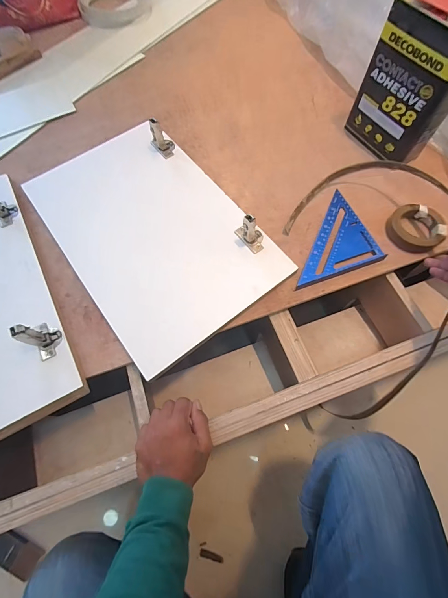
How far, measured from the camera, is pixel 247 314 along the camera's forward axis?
53.7 centimetres

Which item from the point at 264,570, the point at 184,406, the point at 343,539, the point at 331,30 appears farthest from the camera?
the point at 331,30

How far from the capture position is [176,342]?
1.921 ft

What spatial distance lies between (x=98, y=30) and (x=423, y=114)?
885 millimetres

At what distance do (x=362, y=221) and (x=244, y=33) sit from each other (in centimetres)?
63.3

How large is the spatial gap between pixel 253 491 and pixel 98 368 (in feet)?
1.564

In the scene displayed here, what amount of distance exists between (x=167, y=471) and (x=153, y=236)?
1.299 ft

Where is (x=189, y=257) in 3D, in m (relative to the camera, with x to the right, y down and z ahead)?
(-0.066, -0.081, 0.591)

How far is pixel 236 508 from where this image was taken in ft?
2.313

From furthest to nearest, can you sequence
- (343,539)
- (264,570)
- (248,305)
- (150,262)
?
1. (264,570)
2. (150,262)
3. (248,305)
4. (343,539)

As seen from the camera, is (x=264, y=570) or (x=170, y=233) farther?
(x=264, y=570)

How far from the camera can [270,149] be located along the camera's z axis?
2.244ft

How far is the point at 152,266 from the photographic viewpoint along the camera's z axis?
23.07 inches

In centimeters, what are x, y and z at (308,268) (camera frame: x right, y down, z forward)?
(15.5, -5.7, 56.7)

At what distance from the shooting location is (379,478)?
0.376 meters

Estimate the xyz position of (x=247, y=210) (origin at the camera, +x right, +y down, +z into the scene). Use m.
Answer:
(0.048, -0.181, 0.627)

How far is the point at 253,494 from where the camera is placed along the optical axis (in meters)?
0.715

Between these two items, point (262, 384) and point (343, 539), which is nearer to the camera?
point (343, 539)

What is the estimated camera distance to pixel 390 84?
0.566m

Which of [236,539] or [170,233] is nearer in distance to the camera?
[170,233]

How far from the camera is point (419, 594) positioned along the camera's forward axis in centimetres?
32.6

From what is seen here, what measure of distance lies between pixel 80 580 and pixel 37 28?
124.6 centimetres

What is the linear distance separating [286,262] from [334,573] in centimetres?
43.1
